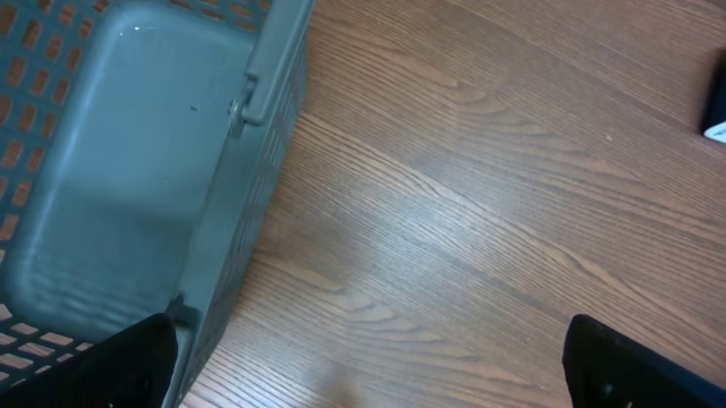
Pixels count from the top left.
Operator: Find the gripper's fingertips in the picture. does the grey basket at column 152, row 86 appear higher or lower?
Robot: Higher.
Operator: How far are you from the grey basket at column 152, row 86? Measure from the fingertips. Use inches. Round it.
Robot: 17 in.
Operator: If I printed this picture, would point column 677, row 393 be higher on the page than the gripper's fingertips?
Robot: No.
